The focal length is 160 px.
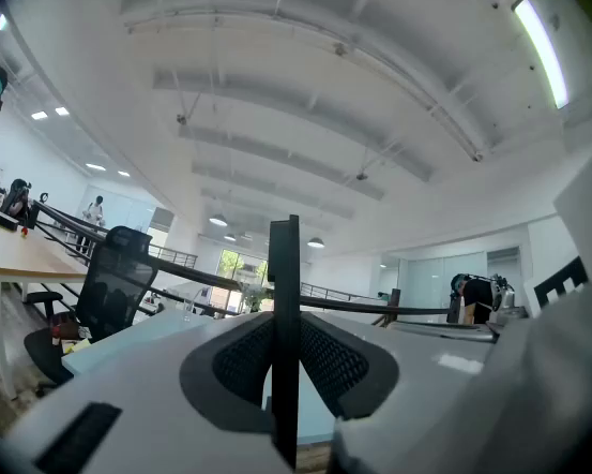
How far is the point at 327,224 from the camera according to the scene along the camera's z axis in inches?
253.15

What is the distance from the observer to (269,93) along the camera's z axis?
206.9 centimetres

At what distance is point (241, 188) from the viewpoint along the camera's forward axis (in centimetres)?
527.4

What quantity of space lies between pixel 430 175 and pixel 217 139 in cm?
499.8

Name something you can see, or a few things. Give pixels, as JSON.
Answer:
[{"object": "handset", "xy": [283, 320]}]

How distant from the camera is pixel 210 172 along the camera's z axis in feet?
14.964

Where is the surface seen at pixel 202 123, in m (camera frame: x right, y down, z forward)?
(-2.106, -2.570, 2.859)

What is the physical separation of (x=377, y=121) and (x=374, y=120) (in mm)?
59

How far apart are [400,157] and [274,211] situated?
4745mm

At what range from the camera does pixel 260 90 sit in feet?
6.628

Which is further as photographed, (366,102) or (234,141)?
(234,141)

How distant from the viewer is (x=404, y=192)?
3669 millimetres

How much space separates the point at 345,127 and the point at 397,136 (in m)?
0.970

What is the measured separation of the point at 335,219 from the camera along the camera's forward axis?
5873mm

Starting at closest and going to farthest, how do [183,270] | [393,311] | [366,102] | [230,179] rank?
[183,270] < [393,311] < [366,102] < [230,179]

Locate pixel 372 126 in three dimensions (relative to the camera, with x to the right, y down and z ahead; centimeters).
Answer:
(132.4, -187.6, 228.8)

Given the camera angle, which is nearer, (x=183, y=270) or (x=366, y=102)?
(x=183, y=270)

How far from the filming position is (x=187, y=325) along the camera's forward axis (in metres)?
0.731
